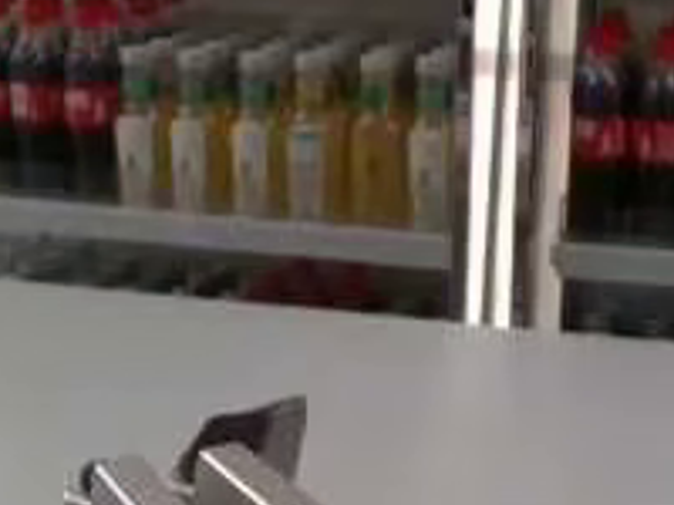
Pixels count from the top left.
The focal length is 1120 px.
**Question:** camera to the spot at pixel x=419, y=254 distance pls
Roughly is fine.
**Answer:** Around 126 cm.

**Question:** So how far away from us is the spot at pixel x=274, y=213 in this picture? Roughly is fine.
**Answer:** Around 134 cm.

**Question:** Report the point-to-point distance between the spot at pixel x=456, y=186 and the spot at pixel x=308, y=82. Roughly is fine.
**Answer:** Around 25 cm.

